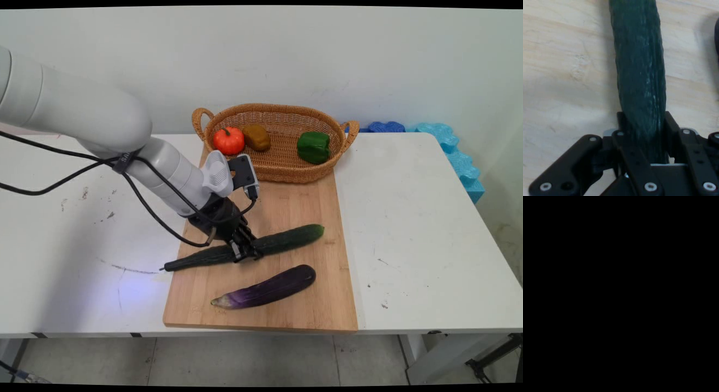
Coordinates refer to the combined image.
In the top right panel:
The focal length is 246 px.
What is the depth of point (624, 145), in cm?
13.4
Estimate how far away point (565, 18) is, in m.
0.229
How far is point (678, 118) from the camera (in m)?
0.216
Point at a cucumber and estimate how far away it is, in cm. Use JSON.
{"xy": [640, 81], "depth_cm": 18.0}
